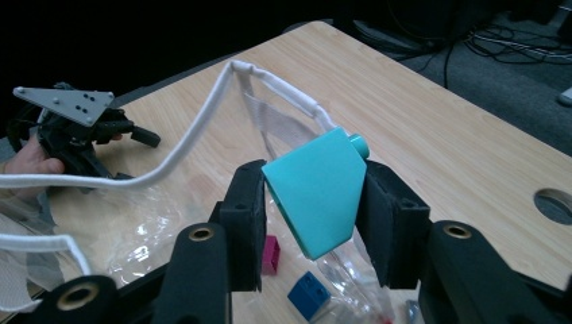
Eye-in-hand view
Width-wise, the teal block at pixel (x=315, y=177) comes in at 29 mm.
